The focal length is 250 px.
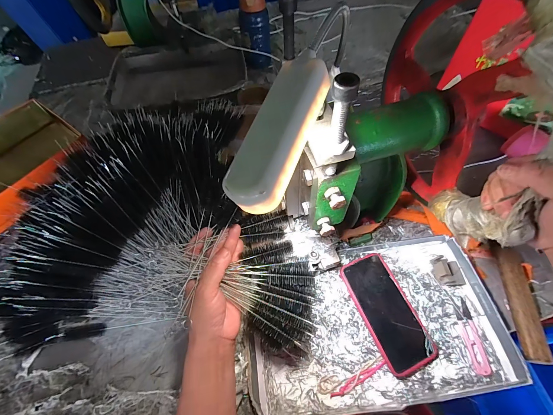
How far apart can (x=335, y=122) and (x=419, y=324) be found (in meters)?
0.355

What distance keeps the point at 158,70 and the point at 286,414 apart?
0.915m

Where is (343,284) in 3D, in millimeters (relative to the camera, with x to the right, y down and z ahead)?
(107, 122, 401)

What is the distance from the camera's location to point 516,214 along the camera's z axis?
0.217 meters

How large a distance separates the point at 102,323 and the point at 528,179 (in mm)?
561

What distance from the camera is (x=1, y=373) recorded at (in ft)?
1.238

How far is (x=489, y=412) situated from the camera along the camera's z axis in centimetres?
66.0

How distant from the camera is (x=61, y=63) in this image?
0.845 m

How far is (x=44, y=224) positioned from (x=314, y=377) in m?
0.420

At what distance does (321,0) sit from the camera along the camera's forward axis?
94.4cm

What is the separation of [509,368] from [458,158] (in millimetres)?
303

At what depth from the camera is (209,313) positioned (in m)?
0.280

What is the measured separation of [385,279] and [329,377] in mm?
165

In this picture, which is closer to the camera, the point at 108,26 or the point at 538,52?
the point at 538,52

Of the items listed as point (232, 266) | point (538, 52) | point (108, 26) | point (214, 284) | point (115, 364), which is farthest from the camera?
point (108, 26)

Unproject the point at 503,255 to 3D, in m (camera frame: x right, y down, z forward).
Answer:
(0.371, 0.078, 0.416)

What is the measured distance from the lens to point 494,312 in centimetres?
36.9

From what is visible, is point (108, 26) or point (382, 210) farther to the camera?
point (108, 26)

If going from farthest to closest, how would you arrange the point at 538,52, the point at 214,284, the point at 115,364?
the point at 115,364
the point at 214,284
the point at 538,52

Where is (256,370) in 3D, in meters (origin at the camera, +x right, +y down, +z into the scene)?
(-0.028, 0.225, 0.352)

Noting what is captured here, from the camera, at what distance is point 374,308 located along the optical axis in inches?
14.95

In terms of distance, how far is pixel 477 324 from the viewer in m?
0.386

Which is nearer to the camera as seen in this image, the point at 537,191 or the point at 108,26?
the point at 537,191
